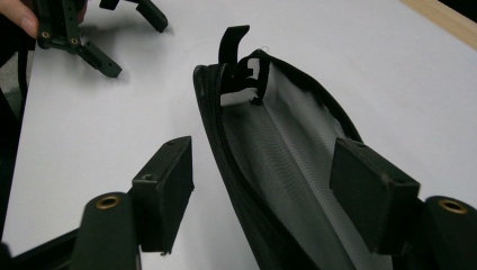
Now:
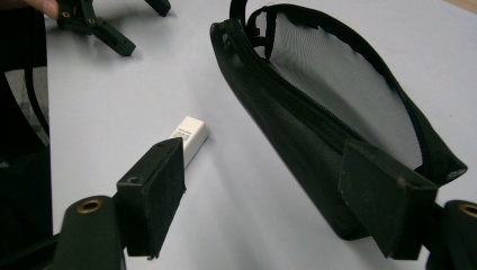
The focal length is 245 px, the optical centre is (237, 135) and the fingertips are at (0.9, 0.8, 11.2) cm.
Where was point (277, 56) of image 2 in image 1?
[270, 98]
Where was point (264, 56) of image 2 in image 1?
[257, 96]
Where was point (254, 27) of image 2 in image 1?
[246, 68]
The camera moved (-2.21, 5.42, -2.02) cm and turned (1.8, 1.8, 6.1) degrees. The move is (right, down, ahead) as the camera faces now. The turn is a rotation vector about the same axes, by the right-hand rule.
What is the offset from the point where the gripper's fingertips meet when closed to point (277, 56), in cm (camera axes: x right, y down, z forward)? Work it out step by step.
Match in image 1: (270, 98)
Lens distortion: small
Corrected for the turn = (270, 98) rotated by (-1.8, -1.8, -6.1) degrees = (258, 103)
Parallax in y = 103 - 56 = 47 px
Pixels from centre = 103 - 135 = -32 px
Depth = (focal length * move down - pixels from centre * move ahead) / parallax = (245 * 5.42 - (-32) * (-2.02)) / 47 = (1327.9 - 64.64) / 47 = 1263.26 / 47 = 26.9 cm
Right of the camera = (x - centre x) * depth / focal length = (277 - 237) * 26.9 / 245 = 4.4 cm
Down from the camera = (y - centre y) * depth / focal length = (56 - 135) * 26.9 / 245 = -8.7 cm
Offset = (right, down, depth) - fingertips = (4.4, -8.7, 26.9) - (0.9, 0.8, 11.2) = (3.5, -9.5, 15.7) cm
Would closing now pinch that exact spot? no
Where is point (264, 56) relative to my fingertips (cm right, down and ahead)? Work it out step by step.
Match in image 1: (257, 96)
Lens distortion: small
Corrected for the turn = (257, 96) rotated by (-1.8, -1.8, -6.1) degrees = (245, 102)
Parallax in y = 102 - 56 = 46 px
Pixels from centre = 102 - 135 = -33 px
Depth = (focal length * move down - pixels from centre * move ahead) / parallax = (245 * 5.42 - (-33) * (-2.02)) / 46 = (1327.9 - 66.66) / 46 = 1261.24 / 46 = 27.4 cm
Right of the camera = (x - centre x) * depth / focal length = (264 - 237) * 27.4 / 245 = 3.0 cm
Down from the camera = (y - centre y) * depth / focal length = (56 - 135) * 27.4 / 245 = -8.8 cm
Offset = (right, down, depth) - fingertips = (3.0, -8.8, 27.4) - (0.9, 0.8, 11.2) = (2.1, -9.6, 16.2) cm
Would closing now pinch that exact spot? no
